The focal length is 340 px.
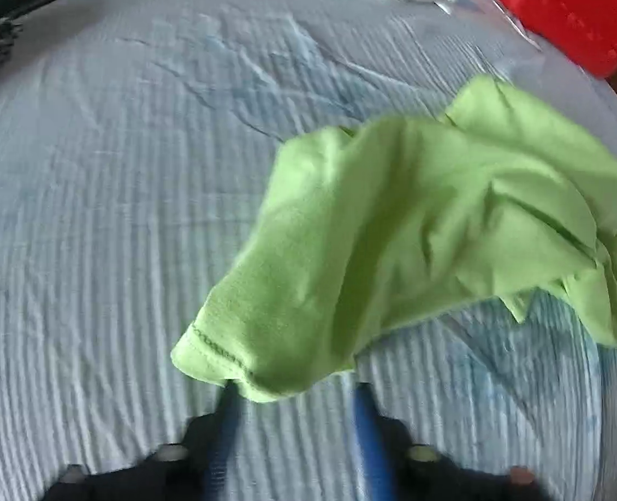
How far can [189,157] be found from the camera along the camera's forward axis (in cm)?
20.6

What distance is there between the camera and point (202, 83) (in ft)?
0.762

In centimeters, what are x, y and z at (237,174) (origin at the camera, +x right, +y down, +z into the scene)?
(-4.4, -4.9, 20.6)

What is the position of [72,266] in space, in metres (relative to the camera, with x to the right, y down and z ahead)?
(-0.143, 0.004, 0.168)

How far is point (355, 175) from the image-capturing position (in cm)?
16.5

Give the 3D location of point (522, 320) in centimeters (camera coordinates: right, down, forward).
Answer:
(15.7, 4.5, 20.5)

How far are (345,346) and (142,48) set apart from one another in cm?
30.4

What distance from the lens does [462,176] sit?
18.0 cm

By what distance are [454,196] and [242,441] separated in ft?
0.582

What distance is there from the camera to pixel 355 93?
0.253 m

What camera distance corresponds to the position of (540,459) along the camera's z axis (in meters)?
0.168

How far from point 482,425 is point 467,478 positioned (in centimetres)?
14.2

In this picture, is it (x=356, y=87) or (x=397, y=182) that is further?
(x=356, y=87)

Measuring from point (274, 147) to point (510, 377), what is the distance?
22.3 cm

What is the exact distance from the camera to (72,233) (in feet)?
0.574

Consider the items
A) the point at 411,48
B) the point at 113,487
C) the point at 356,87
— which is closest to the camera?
the point at 113,487

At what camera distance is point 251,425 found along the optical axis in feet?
0.502

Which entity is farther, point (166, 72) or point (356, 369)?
point (166, 72)

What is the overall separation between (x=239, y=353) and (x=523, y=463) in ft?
0.703

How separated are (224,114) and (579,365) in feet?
1.130

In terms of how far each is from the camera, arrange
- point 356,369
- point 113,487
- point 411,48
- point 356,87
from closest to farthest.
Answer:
point 113,487 → point 356,369 → point 356,87 → point 411,48

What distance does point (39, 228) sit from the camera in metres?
0.172

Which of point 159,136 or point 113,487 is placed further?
point 159,136
